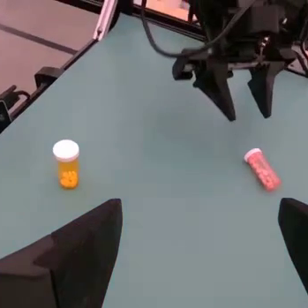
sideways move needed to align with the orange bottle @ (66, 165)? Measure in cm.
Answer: Left: 12.6 cm
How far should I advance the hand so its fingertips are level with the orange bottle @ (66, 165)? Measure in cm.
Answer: ~19.2 cm
